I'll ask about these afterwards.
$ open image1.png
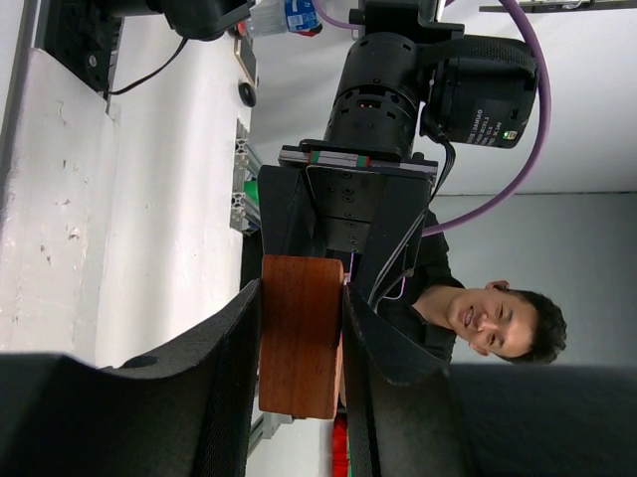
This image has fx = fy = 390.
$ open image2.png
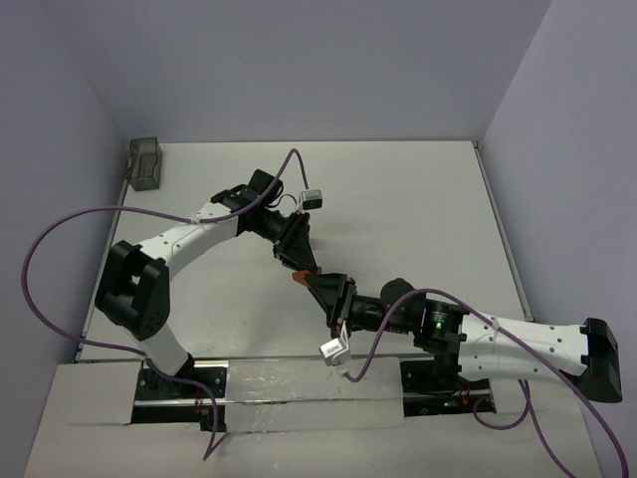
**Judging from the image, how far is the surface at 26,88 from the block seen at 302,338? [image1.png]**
roughly 32.2 cm

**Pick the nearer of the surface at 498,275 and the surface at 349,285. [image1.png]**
the surface at 349,285

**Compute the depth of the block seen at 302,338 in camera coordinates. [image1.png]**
roughly 13.8 cm

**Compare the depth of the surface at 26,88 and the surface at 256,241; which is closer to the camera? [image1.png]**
the surface at 26,88

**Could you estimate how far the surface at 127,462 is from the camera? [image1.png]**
roughly 4.7 cm

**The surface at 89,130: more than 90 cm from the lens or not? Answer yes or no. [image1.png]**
no

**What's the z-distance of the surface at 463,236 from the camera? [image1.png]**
roughly 207.4 cm

